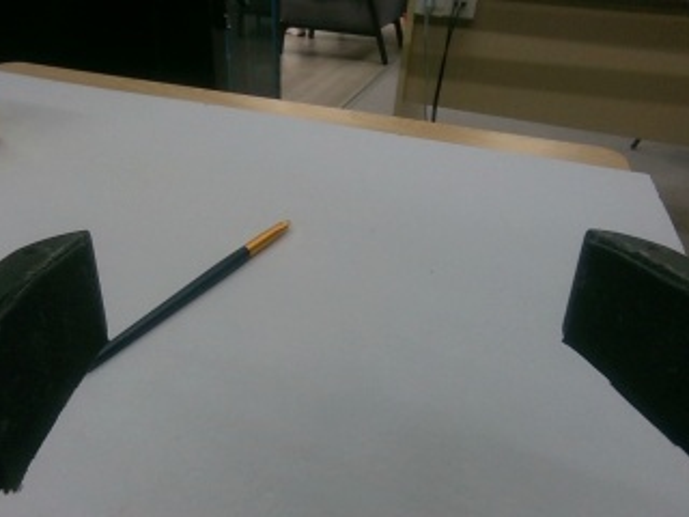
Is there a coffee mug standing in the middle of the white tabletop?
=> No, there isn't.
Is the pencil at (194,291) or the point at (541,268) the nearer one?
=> Should be the pencil at (194,291).
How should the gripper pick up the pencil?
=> Close the jaws gently across the middle of its shaft so it doesn't roll or snap.
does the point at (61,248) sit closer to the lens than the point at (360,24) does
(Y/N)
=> Y.
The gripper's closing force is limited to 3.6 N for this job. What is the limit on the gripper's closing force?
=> The closing force is limited to 3.6 N.
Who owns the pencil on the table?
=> Can't tell from the photo.
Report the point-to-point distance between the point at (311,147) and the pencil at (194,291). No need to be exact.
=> It's about 20 cm.
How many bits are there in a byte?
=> Eight bits.
